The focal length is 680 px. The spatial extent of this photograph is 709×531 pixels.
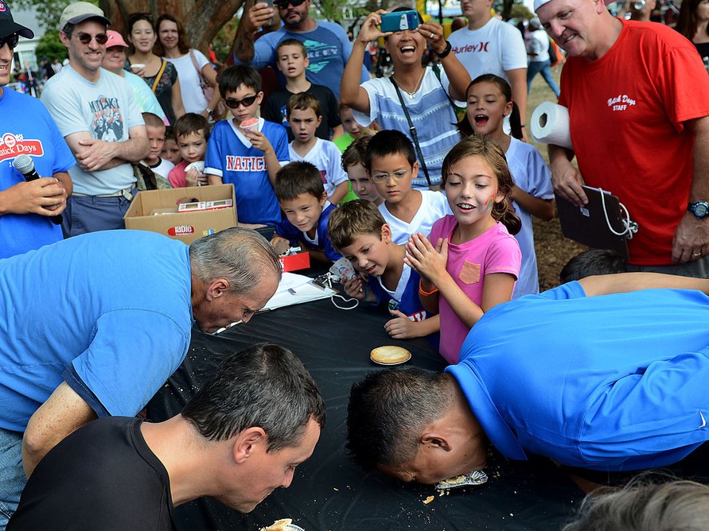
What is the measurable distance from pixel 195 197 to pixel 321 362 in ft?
6.66

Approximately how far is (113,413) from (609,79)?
2.51 m

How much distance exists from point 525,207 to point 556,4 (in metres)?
1.16

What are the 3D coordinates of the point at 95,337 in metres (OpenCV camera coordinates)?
(-0.70, 0.19, 1.86)

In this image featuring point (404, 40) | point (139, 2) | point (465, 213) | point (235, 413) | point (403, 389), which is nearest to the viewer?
point (235, 413)

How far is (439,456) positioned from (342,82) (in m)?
3.25

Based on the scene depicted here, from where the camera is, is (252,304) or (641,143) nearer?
(252,304)

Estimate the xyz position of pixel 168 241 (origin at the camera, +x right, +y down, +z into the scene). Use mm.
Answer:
(-590, -77, 2179)

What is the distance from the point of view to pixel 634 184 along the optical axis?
313 cm

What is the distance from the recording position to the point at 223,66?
7.20m

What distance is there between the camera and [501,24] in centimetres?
528

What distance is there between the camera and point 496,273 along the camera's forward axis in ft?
8.97

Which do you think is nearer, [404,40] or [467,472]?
[467,472]

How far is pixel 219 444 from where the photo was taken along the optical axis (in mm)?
1733

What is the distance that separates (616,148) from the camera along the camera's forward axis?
3.13 meters

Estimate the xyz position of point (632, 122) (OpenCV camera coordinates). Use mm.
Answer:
(1256, -646, 3035)

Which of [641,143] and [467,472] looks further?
[641,143]

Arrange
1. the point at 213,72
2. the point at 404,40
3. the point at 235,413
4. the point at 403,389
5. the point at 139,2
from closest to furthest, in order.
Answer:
the point at 235,413 → the point at 403,389 → the point at 404,40 → the point at 213,72 → the point at 139,2

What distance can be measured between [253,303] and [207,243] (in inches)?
9.6

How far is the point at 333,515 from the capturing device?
205cm

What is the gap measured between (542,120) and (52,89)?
2883 millimetres

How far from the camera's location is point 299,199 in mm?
4253

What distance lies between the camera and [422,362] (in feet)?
9.63
